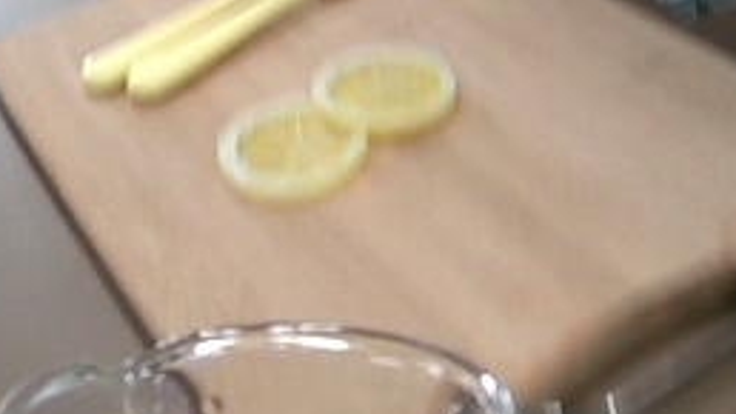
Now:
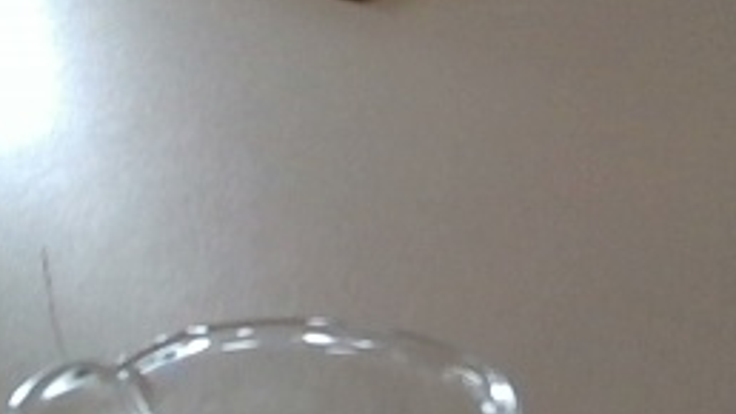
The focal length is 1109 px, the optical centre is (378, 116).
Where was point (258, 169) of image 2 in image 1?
out of view
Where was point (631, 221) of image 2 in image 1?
out of view
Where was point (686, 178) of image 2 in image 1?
out of view
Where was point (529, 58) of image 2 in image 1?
out of view
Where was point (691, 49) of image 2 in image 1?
out of view
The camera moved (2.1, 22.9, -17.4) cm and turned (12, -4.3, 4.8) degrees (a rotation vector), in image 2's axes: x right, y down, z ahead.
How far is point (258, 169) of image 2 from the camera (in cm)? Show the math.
In image 1: out of view, so can't triangulate
Depth ≈ 32.0 cm
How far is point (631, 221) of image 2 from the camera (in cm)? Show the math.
In image 1: out of view, so can't triangulate
Depth ≈ 24.3 cm
